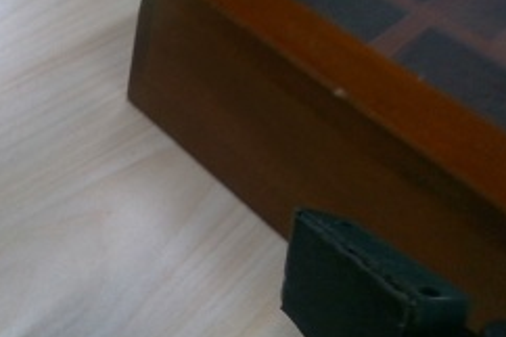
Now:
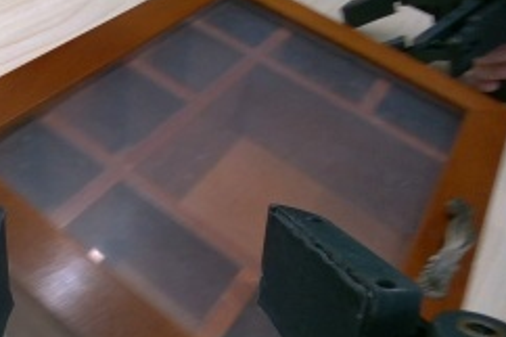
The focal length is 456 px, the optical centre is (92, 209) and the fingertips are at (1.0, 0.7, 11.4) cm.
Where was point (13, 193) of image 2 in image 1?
[323, 21]
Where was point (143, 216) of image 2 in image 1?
[462, 57]
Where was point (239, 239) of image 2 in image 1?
out of view
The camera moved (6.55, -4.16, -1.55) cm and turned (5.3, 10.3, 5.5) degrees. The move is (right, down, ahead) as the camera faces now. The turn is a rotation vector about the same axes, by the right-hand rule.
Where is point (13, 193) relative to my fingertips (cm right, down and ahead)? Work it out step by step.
In image 1: (323, 21)
Lens distortion: small
Corrected for the turn = (323, 21) rotated by (-5.3, -10.3, -5.5) degrees = (207, 64)
Disparity in x = 207 - 13 = 194 px
Pixels from centre = 207 - 92 = 115 px
Depth = (focal length · move right - pixels from centre · move ahead) / disparity = (456 · 6.55 - 115 · (-1.55)) / 194 = (2986.8 - (-178.25)) / 194 = 3165.05 / 194 = 16.3 cm
Right of the camera = (x - centre x) · depth / focal length = (13 - 92) · 16.3 / 456 = -2.8 cm
Down from the camera = (y - centre y) · depth / focal length = (193 - 209) · 16.3 / 456 = -0.6 cm
Offset = (right, down, depth) - fingertips = (-2.8, -0.6, 16.3) - (1.0, 0.7, 11.4) = (-3.8, -1.3, 4.9) cm
Between the fingers? no
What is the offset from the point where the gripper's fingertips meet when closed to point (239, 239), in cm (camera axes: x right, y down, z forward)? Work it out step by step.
In image 1: out of view, so can't triangulate
Estimated depth ≈ 17.7 cm
Right of the camera = (x - centre x) · depth / focal length = (239 - 92) · 17.7 / 456 = 5.7 cm
Down from the camera = (y - centre y) · depth / focal length = (239 - 209) · 17.7 / 456 = 1.2 cm
Offset = (right, down, depth) - fingertips = (5.7, 1.2, 17.7) - (1.0, 0.7, 11.4) = (4.7, 0.5, 6.3) cm
Between the fingers? no
